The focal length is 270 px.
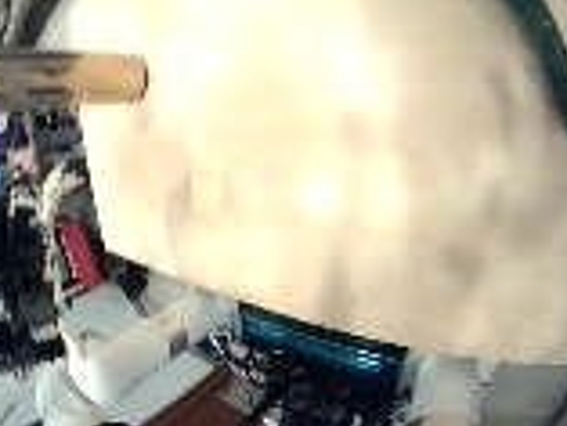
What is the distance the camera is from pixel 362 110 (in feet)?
0.974

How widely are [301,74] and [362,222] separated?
19.0 centimetres

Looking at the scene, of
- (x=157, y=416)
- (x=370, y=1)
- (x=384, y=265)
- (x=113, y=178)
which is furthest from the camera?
(x=157, y=416)

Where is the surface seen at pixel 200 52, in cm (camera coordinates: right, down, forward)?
(-11.6, -25.1, 37.0)

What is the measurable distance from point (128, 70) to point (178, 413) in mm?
2043

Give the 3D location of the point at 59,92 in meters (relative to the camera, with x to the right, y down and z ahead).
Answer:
(-0.338, -0.192, 0.305)

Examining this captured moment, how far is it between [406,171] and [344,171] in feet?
0.228

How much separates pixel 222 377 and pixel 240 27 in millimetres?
2220

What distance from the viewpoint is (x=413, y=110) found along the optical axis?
272 millimetres

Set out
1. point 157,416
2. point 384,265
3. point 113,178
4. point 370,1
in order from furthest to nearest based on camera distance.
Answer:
point 157,416 → point 113,178 → point 384,265 → point 370,1

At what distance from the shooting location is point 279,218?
1.275ft

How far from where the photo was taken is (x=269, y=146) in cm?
36.5

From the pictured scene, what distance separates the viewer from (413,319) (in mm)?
329

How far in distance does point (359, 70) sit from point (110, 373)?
534 millimetres

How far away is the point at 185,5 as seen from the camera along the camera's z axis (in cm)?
35.4

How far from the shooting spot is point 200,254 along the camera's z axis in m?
0.496

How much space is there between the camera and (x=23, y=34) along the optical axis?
1828 mm

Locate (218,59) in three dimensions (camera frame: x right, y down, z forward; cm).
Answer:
(-8.5, -22.7, 36.1)

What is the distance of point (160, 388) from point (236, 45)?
2154 millimetres

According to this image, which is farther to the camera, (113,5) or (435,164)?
(113,5)

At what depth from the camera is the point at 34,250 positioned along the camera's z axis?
181mm

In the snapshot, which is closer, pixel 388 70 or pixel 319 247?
pixel 388 70

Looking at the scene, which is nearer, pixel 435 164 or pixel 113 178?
pixel 435 164
